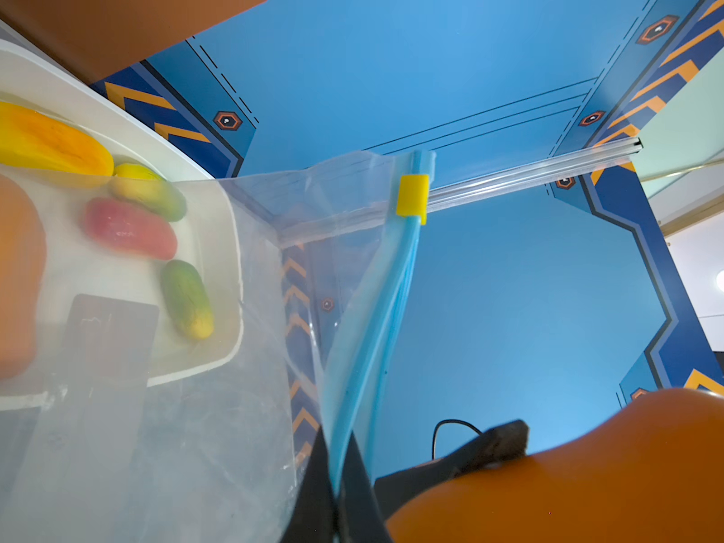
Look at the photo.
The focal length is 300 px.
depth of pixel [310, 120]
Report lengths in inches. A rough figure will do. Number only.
21

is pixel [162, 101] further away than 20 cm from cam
yes

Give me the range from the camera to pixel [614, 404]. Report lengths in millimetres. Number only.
709

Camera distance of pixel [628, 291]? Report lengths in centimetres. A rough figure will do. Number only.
75

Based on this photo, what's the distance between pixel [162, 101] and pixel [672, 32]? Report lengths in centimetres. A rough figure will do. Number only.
79

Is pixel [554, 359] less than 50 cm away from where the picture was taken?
no

